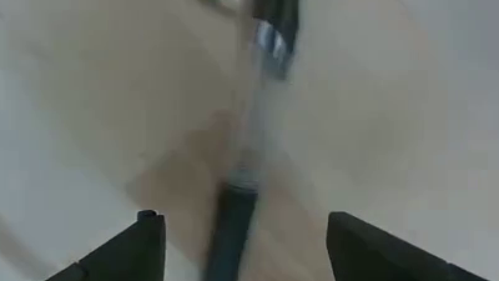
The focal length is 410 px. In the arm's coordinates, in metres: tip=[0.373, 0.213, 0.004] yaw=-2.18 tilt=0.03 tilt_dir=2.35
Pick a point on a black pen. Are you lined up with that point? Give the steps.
Black pen: pixel (253, 131)
Going straight down, the gripper lands at: (246, 207)
Gap right in the picture ≈ 0.001 m
Gap up in the picture ≈ 0.021 m
Picture right, in the arm's axes = (cos(yaw), sin(yaw)) = (cos(-2.18), sin(-2.18)) = (-0.572, -0.820)
Picture up, in the arm's axes = (-sin(yaw), cos(yaw)) = (0.820, -0.572)
Move = gap right × picture right + gap up × picture up = 0.001 × (-0.572, -0.820) + 0.021 × (0.820, -0.572) = (0.017, -0.013) m
Target = tip + move = (0.373, 0.213) + (0.017, -0.013) = (0.390, 0.200) m
Distance to move = √(0.017² + (-0.013)²) = 0.021 m
Lined up (within 0.02 m)? 0.021 ≥ 0.02, so no
